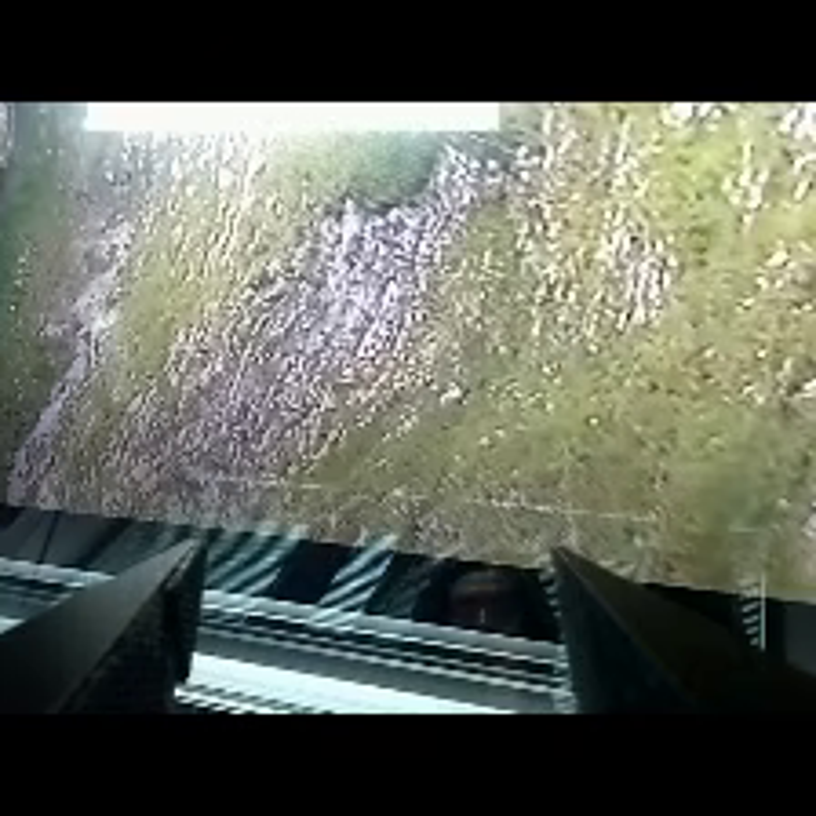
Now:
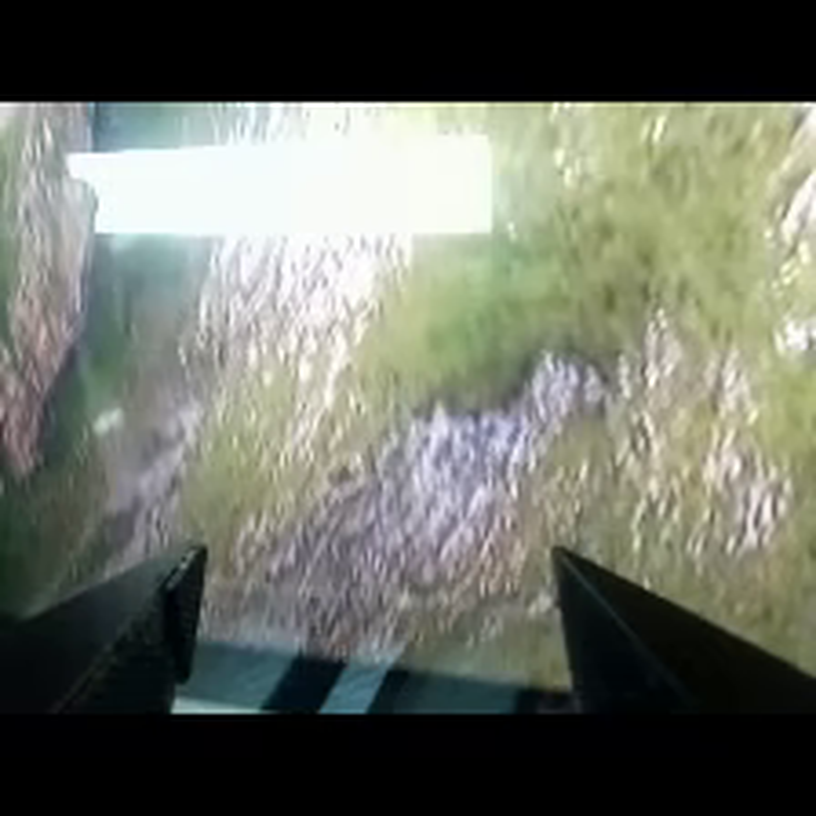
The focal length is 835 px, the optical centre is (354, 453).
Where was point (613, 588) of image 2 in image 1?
on the gripper
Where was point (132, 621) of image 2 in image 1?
on the gripper
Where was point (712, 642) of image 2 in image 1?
on the gripper
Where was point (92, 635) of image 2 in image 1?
on the gripper
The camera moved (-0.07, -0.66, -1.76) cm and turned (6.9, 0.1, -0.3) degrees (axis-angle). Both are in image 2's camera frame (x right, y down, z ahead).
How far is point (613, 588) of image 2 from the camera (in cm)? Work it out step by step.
Same point in image 1: it moves with the camera, so can't triangulate
Depth ≈ 14.3 cm
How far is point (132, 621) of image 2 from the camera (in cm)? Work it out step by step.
Same point in image 1: it moves with the camera, so can't triangulate
Depth ≈ 12.8 cm
